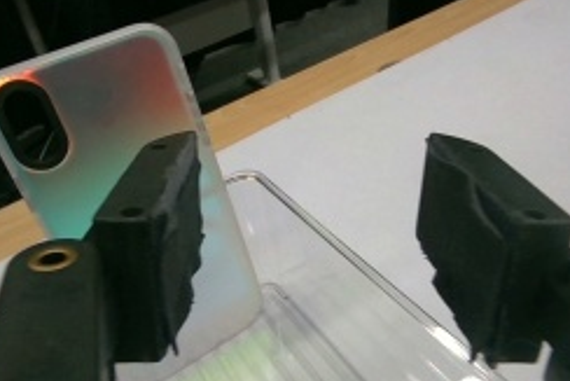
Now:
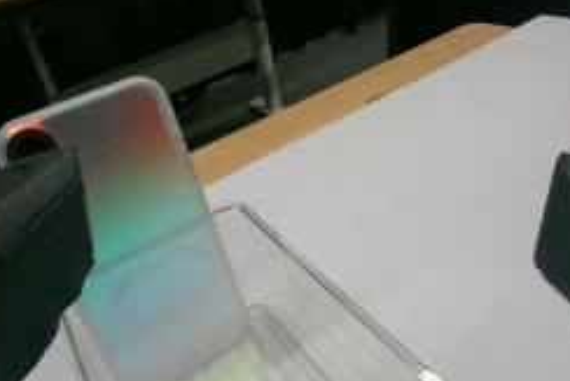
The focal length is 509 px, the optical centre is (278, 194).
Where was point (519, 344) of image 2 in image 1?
hidden
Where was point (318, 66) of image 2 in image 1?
[318, 37]
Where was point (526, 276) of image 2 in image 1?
hidden
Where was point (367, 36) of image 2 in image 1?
[368, 7]
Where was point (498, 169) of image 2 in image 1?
[525, 140]
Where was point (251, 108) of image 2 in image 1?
[248, 79]
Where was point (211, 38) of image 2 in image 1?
[208, 5]
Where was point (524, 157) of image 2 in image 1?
[552, 128]
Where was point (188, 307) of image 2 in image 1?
[197, 285]
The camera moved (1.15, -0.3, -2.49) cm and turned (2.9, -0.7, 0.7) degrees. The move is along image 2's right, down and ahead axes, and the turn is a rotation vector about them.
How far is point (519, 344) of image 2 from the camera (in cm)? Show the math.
In image 1: hidden, so can't triangulate
Estimated depth ≈ 24.8 cm
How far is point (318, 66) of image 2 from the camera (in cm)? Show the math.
In image 1: (318, 37)
Lens distortion: small
Corrected for the turn = (318, 37) rotated by (-2.9, 0.7, -0.7) degrees = (322, 64)
Disparity in x = 322 - 318 = 4 px, too small to triangulate
Estimated depth ≈ 231.3 cm
